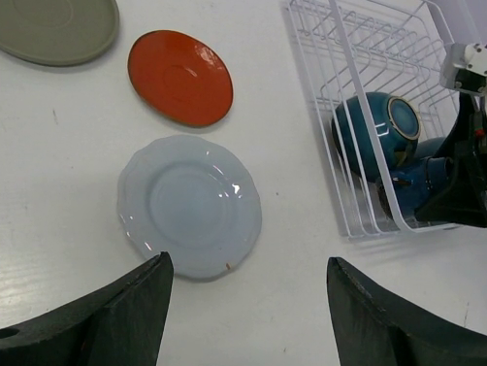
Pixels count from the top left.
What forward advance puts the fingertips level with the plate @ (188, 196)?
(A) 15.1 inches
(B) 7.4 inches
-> B
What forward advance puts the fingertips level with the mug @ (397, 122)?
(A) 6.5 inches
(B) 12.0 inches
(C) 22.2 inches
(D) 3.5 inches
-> B
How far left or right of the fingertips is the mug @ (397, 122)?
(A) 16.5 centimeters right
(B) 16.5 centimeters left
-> A
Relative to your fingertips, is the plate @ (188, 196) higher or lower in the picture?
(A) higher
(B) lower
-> A
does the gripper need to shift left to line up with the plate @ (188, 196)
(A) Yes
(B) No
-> A
